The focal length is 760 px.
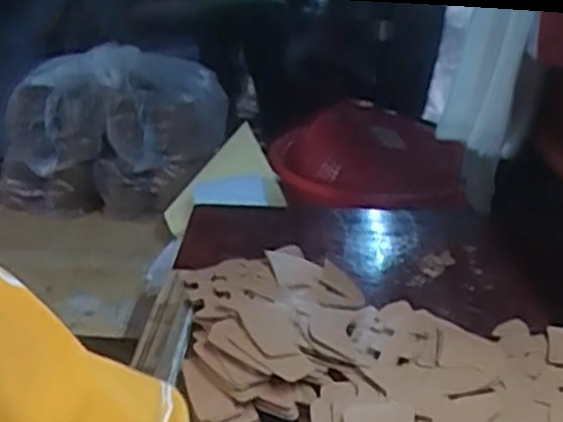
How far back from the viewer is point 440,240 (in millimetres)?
863

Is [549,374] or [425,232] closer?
[549,374]

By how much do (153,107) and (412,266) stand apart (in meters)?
0.68

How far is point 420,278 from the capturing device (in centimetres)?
77.7

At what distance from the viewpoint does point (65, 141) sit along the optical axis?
134.1 cm

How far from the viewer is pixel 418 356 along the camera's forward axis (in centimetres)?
57.6

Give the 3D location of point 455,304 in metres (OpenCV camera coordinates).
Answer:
(0.168, 0.091, 0.727)

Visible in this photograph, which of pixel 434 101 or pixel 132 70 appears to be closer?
pixel 434 101

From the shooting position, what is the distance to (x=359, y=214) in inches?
36.12

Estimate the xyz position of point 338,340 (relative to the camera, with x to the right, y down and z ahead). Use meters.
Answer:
(0.043, 0.098, 0.574)

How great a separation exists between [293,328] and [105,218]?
0.91 metres

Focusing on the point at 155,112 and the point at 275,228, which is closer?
the point at 275,228

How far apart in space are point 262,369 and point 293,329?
0.05m

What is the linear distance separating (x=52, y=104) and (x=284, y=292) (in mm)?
853

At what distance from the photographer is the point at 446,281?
77.0cm

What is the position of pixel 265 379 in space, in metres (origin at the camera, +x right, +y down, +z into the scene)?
(-0.011, 0.122, 0.545)

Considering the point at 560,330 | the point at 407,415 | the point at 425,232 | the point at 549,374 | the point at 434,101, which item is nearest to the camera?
the point at 407,415

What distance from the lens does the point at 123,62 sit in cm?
135.0

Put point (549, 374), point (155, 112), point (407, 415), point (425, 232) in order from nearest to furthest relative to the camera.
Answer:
point (407, 415) < point (549, 374) < point (425, 232) < point (155, 112)

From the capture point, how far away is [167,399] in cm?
30.8

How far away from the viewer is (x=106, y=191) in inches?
54.46

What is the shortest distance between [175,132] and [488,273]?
28.27 inches

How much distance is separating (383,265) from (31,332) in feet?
1.90
